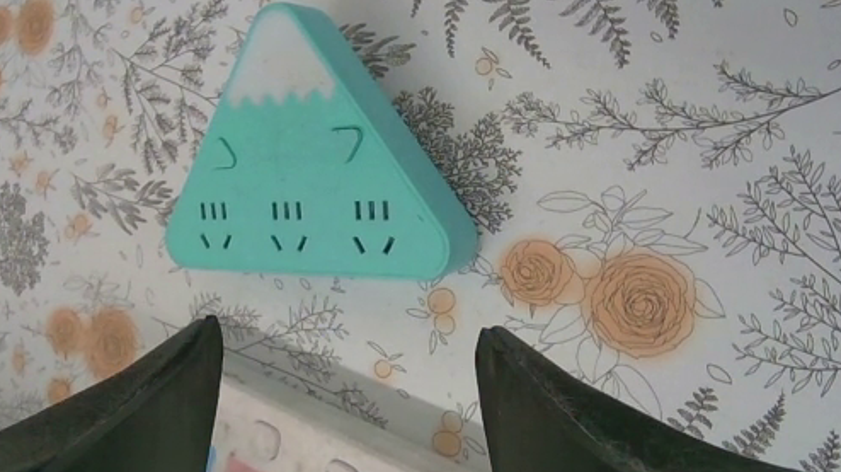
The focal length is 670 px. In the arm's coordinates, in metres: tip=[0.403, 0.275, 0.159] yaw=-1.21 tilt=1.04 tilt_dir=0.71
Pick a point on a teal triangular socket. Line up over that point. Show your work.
Teal triangular socket: pixel (312, 183)
Spot straight below the gripper: (532, 324)
Error right in the image ≈ -0.080 m
Error up in the image ≈ 0.059 m
Image right, in the arm's axes = (cos(yaw), sin(yaw)) = (cos(-1.21), sin(-1.21)) = (0.353, -0.936)
Image up, in the arm's axes = (-sin(yaw), cos(yaw)) = (0.936, 0.353)
Move = error right · image right + error up · image up = -0.080 · (0.353, -0.936) + 0.059 · (0.936, 0.353) = (0.027, 0.096) m
Target = tip + move = (0.403, 0.275) + (0.027, 0.096) = (0.430, 0.371) m
Length of the move = √(0.027² + 0.096²) = 0.100 m
Lined up to begin with (within 0.02 m)? 0.100 ≥ 0.02, so no
